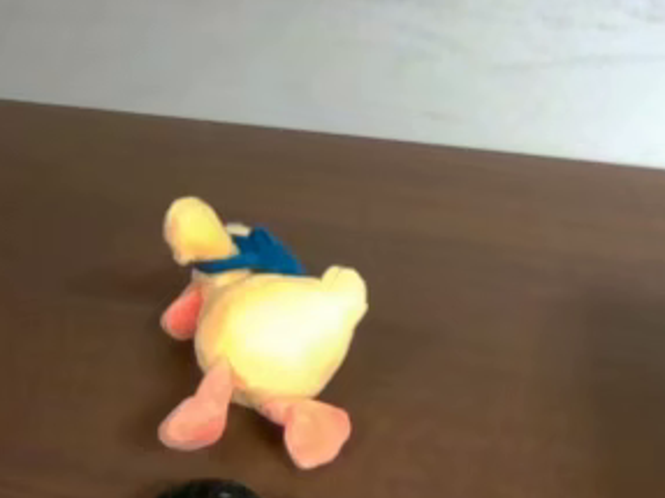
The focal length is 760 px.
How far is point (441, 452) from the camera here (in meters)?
0.33

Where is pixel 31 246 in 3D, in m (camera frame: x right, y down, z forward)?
(-0.188, -0.001, 0.465)

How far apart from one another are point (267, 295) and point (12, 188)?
286 millimetres

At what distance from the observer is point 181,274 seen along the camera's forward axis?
0.44 m

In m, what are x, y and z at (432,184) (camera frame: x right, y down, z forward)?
(0.073, -0.047, 0.556)

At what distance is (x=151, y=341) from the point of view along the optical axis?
0.39 m

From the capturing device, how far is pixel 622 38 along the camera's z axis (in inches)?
21.69

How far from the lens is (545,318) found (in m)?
0.42

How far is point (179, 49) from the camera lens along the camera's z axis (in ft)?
2.04

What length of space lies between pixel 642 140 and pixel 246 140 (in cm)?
31.0

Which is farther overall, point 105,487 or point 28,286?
point 28,286

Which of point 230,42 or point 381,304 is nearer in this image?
point 381,304

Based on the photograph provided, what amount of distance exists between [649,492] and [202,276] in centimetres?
21.7

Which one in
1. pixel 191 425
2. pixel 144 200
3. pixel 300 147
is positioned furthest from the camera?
pixel 300 147

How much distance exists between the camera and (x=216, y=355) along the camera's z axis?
322mm

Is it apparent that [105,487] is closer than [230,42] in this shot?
Yes

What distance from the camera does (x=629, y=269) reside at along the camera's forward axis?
0.47 meters

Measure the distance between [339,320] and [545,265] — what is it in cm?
18.8

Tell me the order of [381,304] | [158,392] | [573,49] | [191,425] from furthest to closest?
1. [573,49]
2. [381,304]
3. [158,392]
4. [191,425]

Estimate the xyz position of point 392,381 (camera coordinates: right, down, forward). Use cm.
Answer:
(3.0, 6.5, 37.1)

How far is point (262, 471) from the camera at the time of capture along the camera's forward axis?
0.32 meters

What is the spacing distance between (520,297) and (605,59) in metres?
0.23

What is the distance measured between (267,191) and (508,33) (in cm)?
21.5
